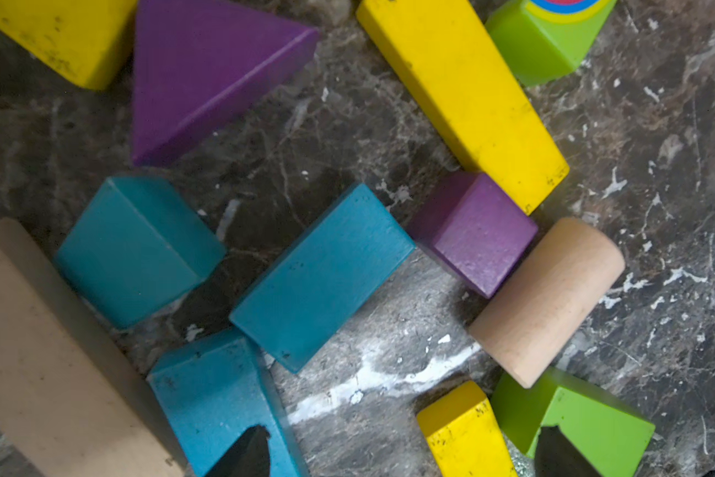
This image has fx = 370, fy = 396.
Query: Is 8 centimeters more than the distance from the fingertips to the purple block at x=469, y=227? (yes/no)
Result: yes
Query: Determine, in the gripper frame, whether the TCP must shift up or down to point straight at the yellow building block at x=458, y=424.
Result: down
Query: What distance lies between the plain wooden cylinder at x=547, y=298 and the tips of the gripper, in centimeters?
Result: about 7.3 centimeters
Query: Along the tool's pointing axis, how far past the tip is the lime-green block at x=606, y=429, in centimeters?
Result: about 4.0 centimeters
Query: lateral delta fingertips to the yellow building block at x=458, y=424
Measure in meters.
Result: right by 0.023 meters
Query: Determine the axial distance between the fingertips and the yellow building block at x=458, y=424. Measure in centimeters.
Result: about 3.8 centimeters
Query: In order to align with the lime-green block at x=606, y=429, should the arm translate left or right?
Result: right
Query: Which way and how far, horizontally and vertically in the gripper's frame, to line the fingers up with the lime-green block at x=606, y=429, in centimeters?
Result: right by 8.4 centimeters / down by 4.6 centimeters
